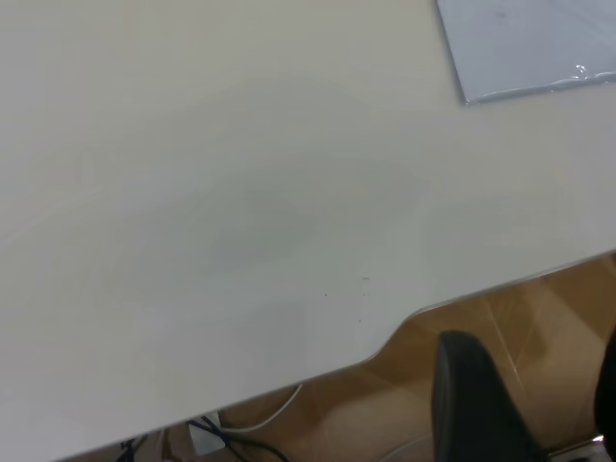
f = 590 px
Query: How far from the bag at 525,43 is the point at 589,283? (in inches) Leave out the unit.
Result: 36.9
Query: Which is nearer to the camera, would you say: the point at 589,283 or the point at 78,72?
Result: point at 78,72
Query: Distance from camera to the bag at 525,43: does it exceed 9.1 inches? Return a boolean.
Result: True
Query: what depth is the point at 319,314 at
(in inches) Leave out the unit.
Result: 18.0
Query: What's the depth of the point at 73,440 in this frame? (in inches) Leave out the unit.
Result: 16.8
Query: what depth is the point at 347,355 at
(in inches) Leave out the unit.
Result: 17.6
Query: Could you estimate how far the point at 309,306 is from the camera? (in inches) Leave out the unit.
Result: 18.1
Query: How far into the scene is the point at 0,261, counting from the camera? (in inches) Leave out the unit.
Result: 18.6
